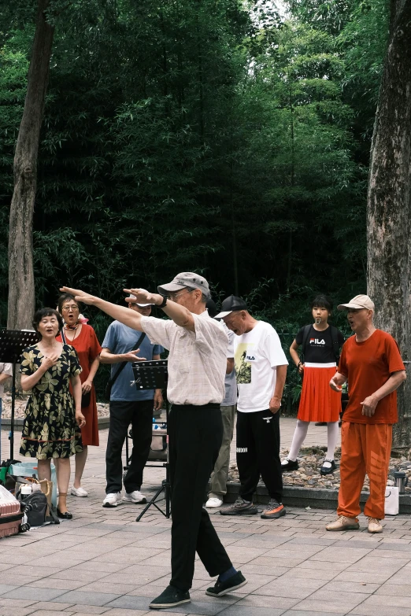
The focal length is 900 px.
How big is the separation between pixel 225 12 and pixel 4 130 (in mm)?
4589

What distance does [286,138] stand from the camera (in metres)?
16.6

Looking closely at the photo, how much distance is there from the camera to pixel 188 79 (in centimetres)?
1623

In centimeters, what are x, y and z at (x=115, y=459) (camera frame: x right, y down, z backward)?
(-76, 129, -757)

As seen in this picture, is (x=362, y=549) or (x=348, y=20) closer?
(x=362, y=549)

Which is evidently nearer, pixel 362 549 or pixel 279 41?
pixel 362 549

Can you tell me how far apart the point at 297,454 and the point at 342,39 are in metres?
11.4

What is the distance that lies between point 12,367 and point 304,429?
2.85 meters

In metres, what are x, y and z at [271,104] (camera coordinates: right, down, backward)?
(1.22, -3.79, -16.64)

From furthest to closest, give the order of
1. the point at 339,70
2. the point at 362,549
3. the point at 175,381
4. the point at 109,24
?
1. the point at 339,70
2. the point at 109,24
3. the point at 362,549
4. the point at 175,381

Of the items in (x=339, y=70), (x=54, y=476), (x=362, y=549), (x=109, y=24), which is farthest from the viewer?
(x=339, y=70)

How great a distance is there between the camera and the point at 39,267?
55.9ft

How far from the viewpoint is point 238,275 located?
17859 mm

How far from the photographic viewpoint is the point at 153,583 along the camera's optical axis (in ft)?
17.0

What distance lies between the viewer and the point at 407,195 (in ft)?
28.8

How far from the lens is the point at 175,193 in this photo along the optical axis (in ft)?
52.1

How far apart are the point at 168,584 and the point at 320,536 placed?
5.26 ft

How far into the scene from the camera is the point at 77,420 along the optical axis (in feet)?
23.7

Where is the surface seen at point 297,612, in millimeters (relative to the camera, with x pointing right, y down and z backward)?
(467, 1551, -4559)

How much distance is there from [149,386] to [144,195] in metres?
9.55

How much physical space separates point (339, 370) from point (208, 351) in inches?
89.3

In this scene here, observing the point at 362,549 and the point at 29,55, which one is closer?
the point at 362,549

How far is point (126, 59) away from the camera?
16.5 metres
